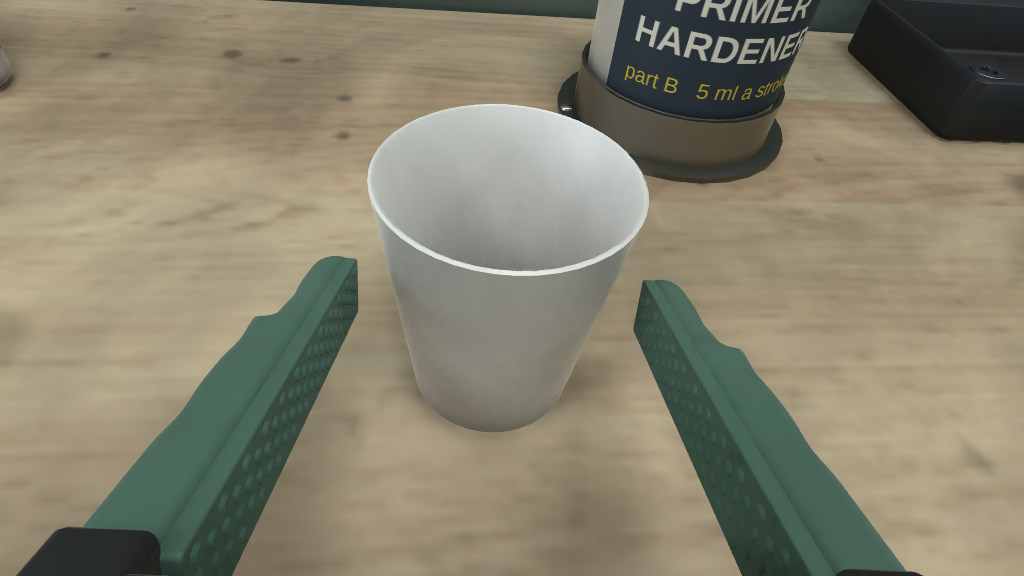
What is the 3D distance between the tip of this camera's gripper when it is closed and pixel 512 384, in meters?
0.027

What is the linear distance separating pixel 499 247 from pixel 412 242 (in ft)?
0.270

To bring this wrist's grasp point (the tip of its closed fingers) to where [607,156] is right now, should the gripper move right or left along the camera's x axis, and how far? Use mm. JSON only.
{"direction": "right", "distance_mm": 32}

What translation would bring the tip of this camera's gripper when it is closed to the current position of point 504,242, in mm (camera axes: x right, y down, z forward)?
(1, -19, 43)

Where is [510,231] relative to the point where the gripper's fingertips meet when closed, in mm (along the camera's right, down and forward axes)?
(3, -22, 39)

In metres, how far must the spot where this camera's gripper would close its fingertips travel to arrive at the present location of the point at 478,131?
0.053

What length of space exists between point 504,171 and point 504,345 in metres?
0.067

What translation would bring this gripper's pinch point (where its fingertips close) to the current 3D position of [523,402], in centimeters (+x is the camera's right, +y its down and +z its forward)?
(0.7, 3.4, 1.3)

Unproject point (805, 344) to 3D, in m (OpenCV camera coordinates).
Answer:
(0.119, 0.023, 0.235)

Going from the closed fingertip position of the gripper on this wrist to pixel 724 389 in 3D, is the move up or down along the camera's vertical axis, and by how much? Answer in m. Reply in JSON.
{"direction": "down", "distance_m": 0.018}

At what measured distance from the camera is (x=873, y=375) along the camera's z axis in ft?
0.745

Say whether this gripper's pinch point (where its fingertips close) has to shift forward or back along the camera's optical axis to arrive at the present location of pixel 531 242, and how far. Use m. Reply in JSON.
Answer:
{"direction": "forward", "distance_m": 0.040}

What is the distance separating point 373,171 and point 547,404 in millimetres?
95

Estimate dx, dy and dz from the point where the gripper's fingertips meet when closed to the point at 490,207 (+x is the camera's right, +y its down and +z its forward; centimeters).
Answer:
(-0.4, -3.0, 3.3)

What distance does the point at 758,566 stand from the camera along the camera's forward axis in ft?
0.295

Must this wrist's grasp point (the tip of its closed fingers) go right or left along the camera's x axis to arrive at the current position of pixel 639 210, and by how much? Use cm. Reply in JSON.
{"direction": "right", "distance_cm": 3.7}

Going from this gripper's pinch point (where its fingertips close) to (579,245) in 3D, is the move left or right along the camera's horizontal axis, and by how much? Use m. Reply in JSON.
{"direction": "right", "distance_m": 0.026}

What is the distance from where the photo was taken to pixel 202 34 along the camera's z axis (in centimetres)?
37.4

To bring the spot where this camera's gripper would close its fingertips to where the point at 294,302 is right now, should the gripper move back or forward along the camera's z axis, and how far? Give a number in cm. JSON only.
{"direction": "back", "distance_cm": 3.4}

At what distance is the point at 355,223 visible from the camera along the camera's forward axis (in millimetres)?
262
